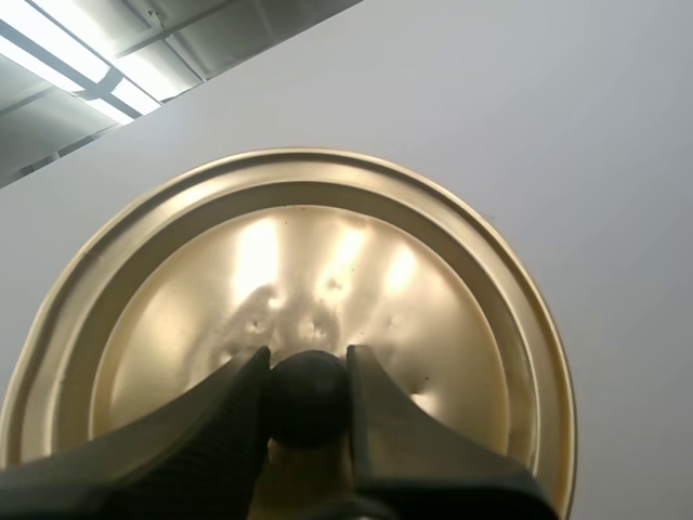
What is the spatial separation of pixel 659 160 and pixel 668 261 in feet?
0.318

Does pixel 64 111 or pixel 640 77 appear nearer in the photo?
pixel 640 77

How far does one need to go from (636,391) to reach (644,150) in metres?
0.219

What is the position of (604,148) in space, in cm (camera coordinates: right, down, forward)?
(23.2, -10.2, 38.7)

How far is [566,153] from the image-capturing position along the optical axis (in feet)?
1.261

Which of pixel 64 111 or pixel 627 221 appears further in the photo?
pixel 64 111

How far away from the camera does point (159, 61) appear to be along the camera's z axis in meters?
2.673

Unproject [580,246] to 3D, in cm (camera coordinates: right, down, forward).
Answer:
(19.9, -1.1, 36.7)

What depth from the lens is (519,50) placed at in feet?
1.320

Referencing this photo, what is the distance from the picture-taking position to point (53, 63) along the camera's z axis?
203.3 centimetres

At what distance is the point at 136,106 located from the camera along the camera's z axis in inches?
101.14

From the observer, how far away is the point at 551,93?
39.2 centimetres

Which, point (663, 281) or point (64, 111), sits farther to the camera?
point (64, 111)

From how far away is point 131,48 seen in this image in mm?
2476

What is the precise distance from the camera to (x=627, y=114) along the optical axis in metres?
0.379

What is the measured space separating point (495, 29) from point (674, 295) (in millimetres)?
293

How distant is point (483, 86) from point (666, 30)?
7.01 inches

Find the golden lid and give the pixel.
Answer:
(326, 255)
